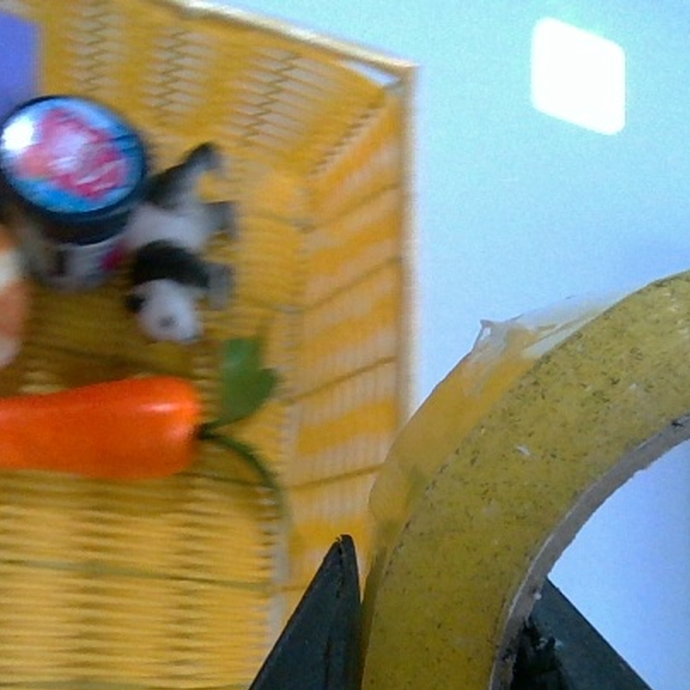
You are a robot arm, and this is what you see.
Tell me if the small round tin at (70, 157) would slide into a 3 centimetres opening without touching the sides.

no

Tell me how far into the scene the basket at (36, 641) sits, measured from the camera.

25.9 centimetres

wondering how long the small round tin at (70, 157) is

7.3 centimetres

